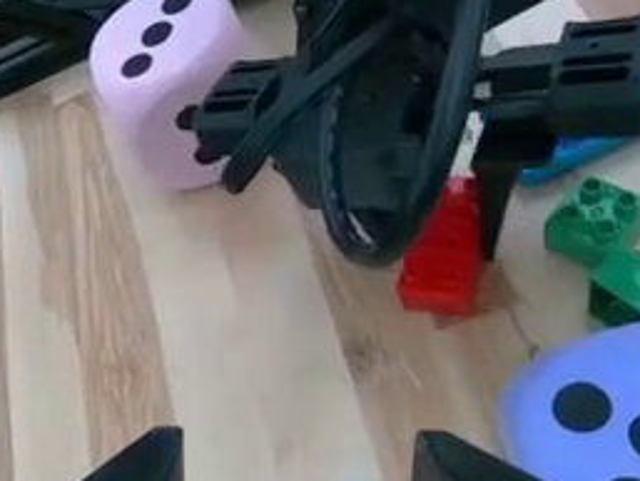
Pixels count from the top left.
The green block seen at (598,223) is roughly 3 cm across.
Checking the green block seen at (598,223) against the pink die seen at (170,41), the farther from the camera turns out to be the pink die.
